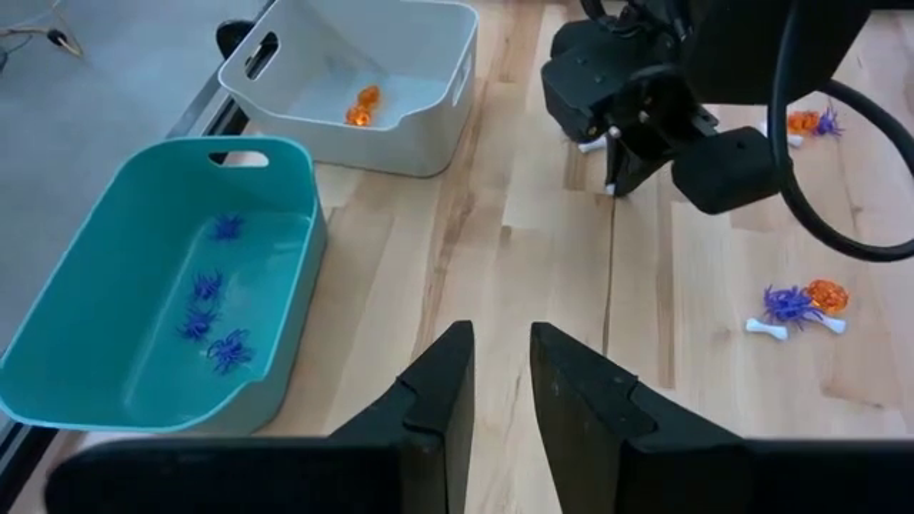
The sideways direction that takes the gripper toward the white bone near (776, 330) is right.
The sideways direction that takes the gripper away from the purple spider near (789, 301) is left.
